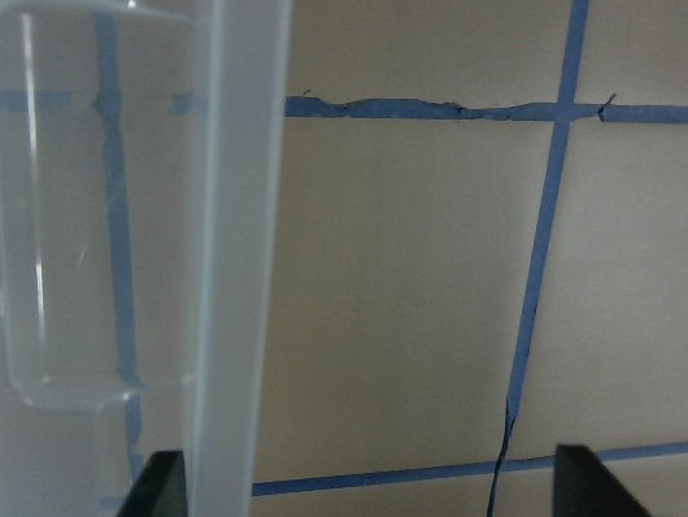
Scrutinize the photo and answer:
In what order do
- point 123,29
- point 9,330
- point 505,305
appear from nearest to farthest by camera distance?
point 123,29 < point 9,330 < point 505,305

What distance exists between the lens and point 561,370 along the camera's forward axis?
1.307 feet

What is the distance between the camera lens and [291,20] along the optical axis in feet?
0.942

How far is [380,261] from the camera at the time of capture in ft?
1.127

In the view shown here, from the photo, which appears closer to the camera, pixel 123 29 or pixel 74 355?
pixel 123 29

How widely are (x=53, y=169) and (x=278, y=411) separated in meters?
0.186

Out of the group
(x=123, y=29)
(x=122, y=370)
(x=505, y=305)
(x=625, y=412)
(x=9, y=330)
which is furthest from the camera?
(x=625, y=412)

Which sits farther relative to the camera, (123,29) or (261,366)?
(261,366)

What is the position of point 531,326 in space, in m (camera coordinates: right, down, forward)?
(0.117, 0.043, 0.381)

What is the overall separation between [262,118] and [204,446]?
0.651 ft

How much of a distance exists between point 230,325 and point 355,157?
0.383 feet

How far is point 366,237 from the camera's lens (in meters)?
0.336

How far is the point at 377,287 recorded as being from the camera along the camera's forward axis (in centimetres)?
34.9

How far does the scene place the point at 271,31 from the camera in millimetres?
287

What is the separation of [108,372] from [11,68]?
0.165 m

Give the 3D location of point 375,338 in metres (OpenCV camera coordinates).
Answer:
(0.019, 0.048, 0.361)

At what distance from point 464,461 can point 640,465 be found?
0.140 meters

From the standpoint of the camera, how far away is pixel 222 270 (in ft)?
1.069

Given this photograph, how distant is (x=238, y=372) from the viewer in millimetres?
350

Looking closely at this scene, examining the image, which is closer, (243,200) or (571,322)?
(243,200)

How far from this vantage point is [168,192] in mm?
304

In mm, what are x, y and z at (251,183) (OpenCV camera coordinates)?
(-49, -39, 312)

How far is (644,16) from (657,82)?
0.125 feet
